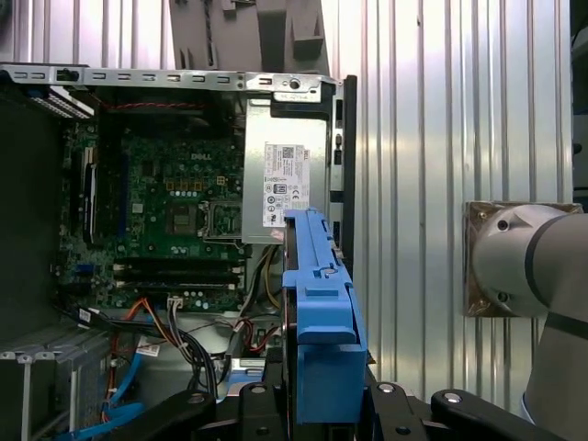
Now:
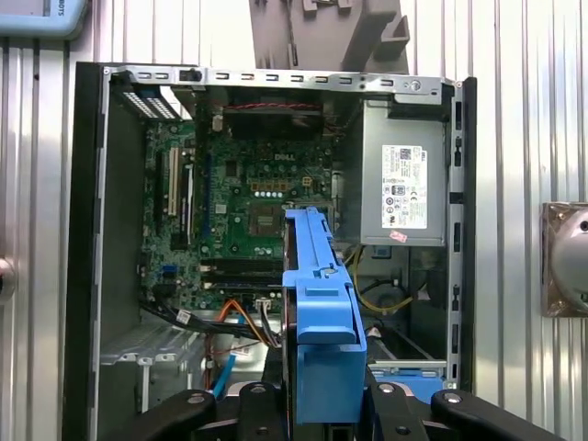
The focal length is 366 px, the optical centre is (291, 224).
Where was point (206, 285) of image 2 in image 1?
[118, 284]
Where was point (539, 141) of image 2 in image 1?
[463, 140]
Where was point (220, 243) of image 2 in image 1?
[137, 242]
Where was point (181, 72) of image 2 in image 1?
[58, 71]
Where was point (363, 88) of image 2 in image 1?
[241, 87]
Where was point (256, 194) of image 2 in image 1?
[171, 193]
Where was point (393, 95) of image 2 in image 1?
[272, 93]
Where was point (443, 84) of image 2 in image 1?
[323, 82]
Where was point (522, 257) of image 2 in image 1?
[444, 256]
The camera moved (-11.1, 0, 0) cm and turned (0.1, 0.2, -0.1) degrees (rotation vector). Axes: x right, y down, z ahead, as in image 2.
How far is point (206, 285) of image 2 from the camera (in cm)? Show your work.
In image 1: (118, 284)
Lens distortion: small
Without the rotation = (118, 284) rotated by (-0.1, -0.2, 0.1) degrees = (116, 284)
Parallax in x = 116 - 206 = -90 px
Pixels from centre = 116 - 291 = -175 px
Depth = (focal length * move right - pixels from centre * move ahead) / parallax = (366 * (-11.1) - (-175) * 0) / (-90) = (-4062.6 - 0) / (-90) = -4062.6 / (-90) = 45.1 cm
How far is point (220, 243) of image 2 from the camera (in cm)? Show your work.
In image 1: (137, 242)
Lens distortion: small
Without the rotation = (137, 242) rotated by (-0.1, -0.2, 0.1) degrees = (135, 242)
Parallax in x = 135 - 220 = -85 px
Pixels from centre = 135 - 291 = -156 px
Depth = (focal length * move right - pixels from centre * move ahead) / parallax = (366 * (-11.1) - (-156) * 0) / (-85) = (-4062.6 - 0) / (-85) = -4062.6 / (-85) = 47.8 cm
